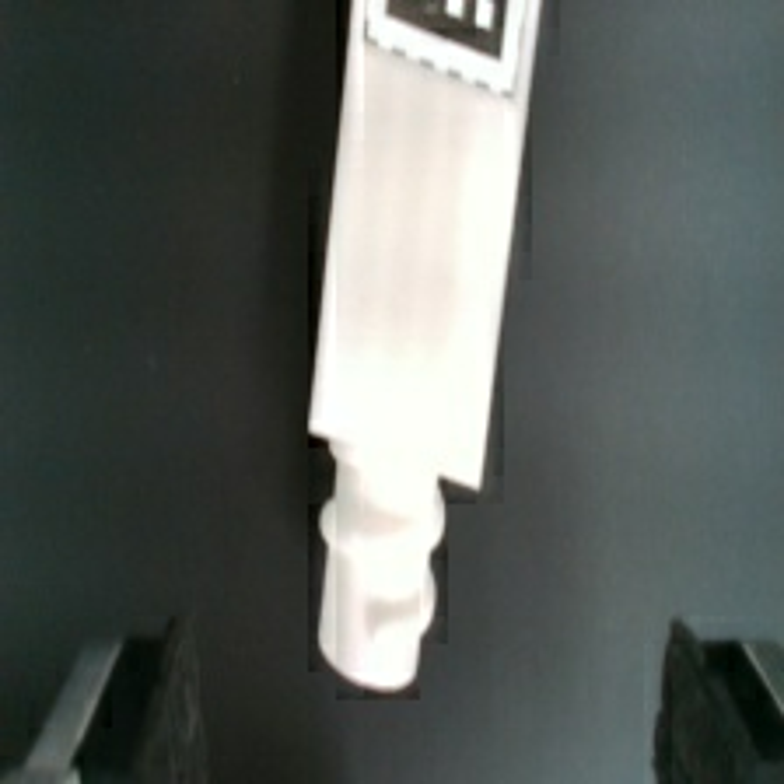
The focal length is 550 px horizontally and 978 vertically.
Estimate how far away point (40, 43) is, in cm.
11.8
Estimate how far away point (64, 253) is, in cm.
12.1
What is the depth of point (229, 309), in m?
0.124
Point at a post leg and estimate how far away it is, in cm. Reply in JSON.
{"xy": [421, 281], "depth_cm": 9.7}
